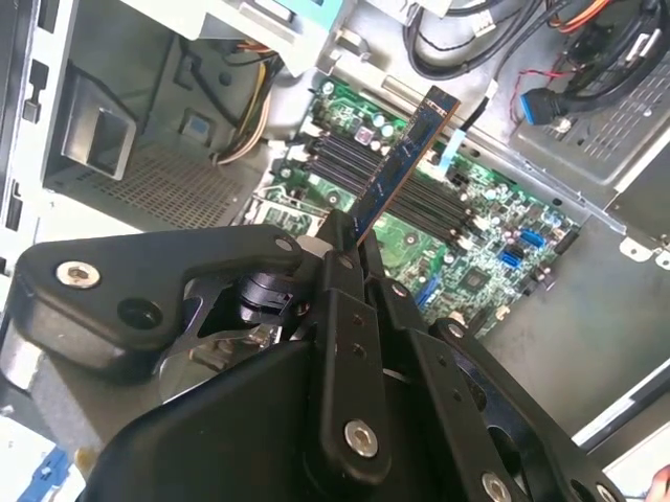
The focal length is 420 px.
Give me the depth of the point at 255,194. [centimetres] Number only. 31.5
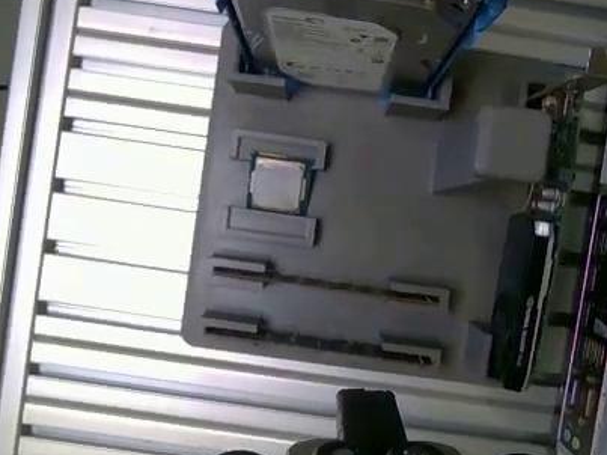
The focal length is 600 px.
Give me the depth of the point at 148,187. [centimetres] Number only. 37.9
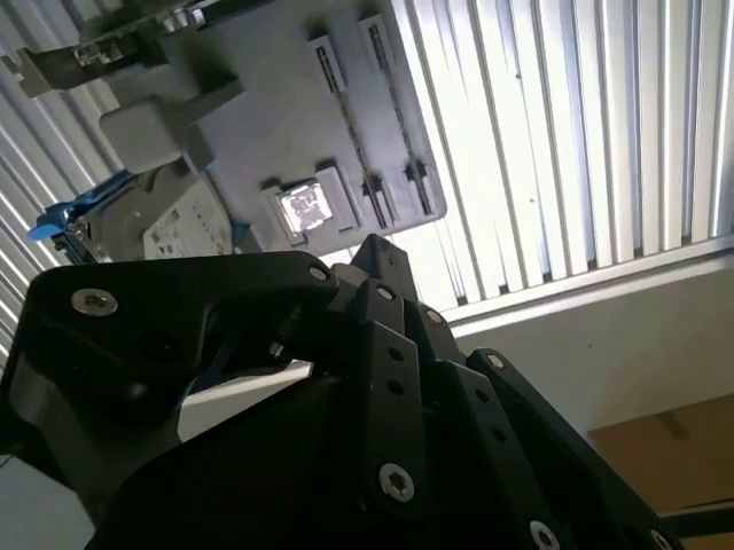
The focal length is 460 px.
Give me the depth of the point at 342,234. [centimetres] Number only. 37.7
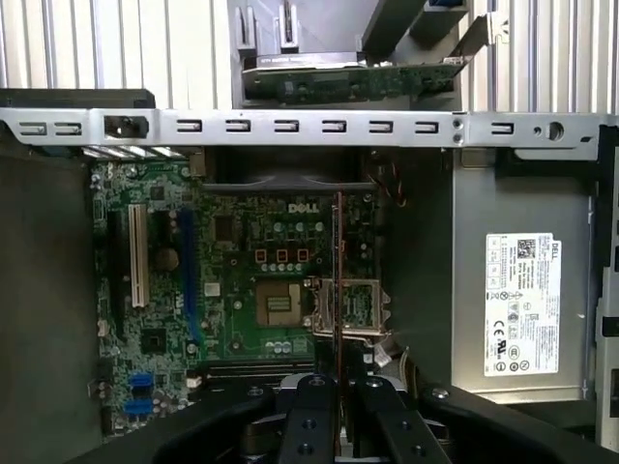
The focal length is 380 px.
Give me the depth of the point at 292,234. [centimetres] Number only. 33.7
